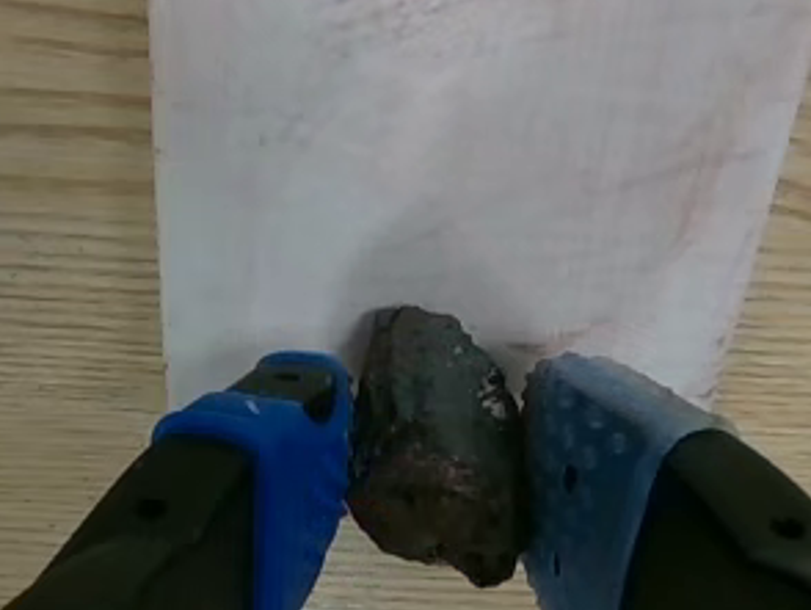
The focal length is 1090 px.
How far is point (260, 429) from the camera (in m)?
0.111
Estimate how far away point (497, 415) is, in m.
0.128
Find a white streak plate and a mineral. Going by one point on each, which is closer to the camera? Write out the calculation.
White streak plate: at (497, 37), depth ≈ 10.0 cm
Mineral: at (428, 429), depth ≈ 12.3 cm
Compare the depths: 10.0 < 12.3
Closer: white streak plate
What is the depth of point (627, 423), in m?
0.109
